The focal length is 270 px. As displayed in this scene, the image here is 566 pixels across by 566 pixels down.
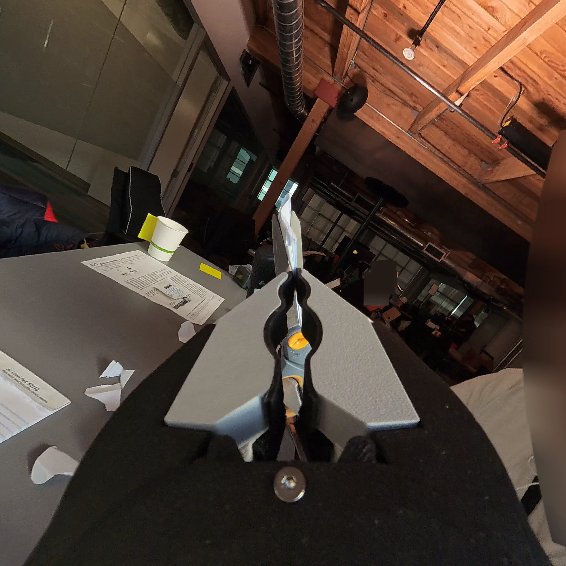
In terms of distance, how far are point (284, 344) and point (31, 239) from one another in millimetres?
913

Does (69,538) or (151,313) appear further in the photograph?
(151,313)

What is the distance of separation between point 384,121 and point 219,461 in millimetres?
4687

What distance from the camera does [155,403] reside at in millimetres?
70

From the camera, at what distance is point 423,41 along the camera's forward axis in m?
2.755

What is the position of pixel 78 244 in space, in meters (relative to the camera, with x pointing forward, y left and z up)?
(0.832, 0.597, 0.106)

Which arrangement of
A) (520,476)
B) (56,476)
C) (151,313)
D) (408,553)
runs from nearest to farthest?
(408,553) < (56,476) < (520,476) < (151,313)

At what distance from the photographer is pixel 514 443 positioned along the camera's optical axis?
33.2 centimetres

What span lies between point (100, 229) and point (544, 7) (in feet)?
13.539

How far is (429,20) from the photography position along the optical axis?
241.6 centimetres

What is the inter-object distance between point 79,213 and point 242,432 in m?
3.937

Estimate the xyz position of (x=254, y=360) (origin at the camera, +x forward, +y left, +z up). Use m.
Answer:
(0.081, 0.008, -0.024)

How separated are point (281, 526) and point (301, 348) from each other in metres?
0.164

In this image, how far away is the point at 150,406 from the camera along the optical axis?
69mm

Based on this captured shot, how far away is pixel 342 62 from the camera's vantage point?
11.091ft

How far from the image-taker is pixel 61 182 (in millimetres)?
3229

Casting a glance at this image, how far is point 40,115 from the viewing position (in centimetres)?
201.9

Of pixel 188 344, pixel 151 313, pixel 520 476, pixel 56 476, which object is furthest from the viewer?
pixel 151 313

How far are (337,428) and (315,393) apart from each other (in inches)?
0.41

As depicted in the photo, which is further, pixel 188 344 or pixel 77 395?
pixel 77 395

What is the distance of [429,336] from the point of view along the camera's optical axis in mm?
4120

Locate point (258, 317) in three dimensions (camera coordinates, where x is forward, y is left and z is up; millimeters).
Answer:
(99, 9, -13)

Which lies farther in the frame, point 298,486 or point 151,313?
point 151,313
